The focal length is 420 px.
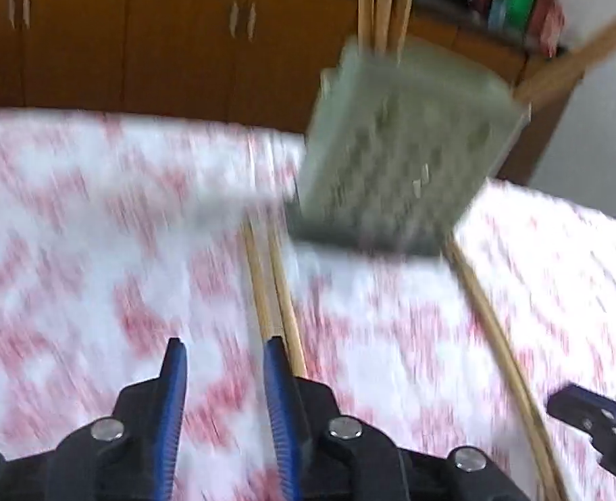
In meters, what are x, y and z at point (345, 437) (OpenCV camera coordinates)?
(0.009, 0.037, 0.076)

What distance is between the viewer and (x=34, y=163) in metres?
0.267

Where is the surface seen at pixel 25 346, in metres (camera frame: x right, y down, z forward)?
(-0.138, 0.049, 0.167)

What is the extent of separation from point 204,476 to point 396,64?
220 mm

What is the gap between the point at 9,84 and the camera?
3.580 ft

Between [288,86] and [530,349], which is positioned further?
[288,86]

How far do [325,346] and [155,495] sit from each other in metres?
0.176

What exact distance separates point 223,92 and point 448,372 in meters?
1.310

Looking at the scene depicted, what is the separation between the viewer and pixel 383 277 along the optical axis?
292 millimetres

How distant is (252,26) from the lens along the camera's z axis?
1198mm

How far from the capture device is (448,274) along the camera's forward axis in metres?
0.320

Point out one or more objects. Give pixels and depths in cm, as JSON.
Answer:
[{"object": "pale green perforated utensil holder", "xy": [404, 153], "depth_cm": 24.7}]

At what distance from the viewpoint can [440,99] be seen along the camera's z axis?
22.1 centimetres

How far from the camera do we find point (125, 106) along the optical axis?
1283mm

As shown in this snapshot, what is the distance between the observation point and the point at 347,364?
0.227 meters

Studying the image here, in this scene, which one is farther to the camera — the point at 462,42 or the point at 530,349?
the point at 462,42

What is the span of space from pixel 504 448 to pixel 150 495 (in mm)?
227

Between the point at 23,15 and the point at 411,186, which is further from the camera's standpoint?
the point at 23,15
